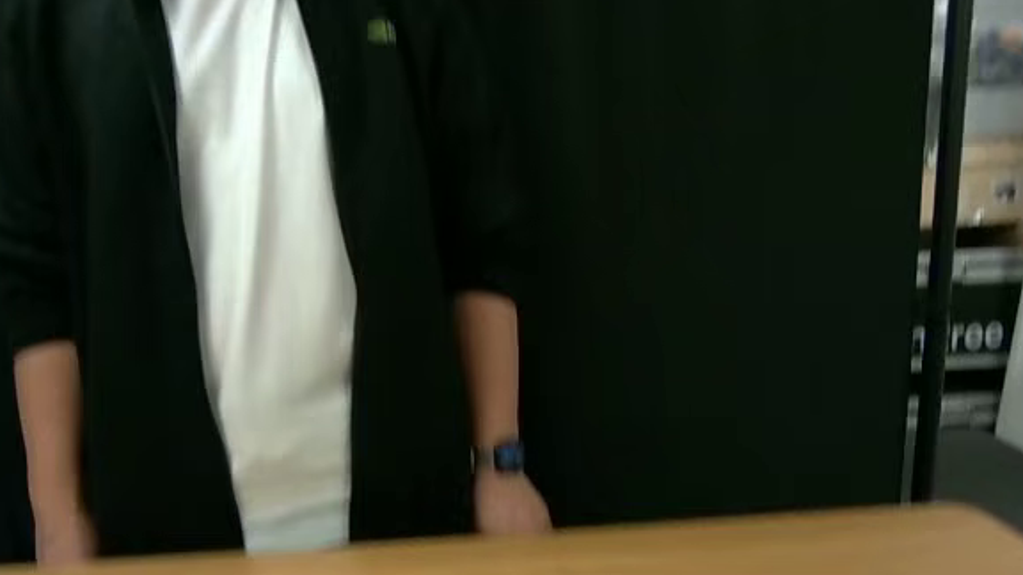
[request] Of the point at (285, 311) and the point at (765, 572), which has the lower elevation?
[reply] the point at (765, 572)
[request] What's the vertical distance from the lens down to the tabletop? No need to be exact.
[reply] 317 mm
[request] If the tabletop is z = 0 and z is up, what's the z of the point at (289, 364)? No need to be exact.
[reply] 176 mm
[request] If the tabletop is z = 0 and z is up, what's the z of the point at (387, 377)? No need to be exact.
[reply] 152 mm
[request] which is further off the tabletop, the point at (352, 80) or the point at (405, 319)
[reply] the point at (352, 80)
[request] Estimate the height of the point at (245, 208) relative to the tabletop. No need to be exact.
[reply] 322 mm
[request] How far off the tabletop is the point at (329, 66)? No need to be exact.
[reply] 440 mm
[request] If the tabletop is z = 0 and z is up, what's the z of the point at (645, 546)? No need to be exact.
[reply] 0 mm
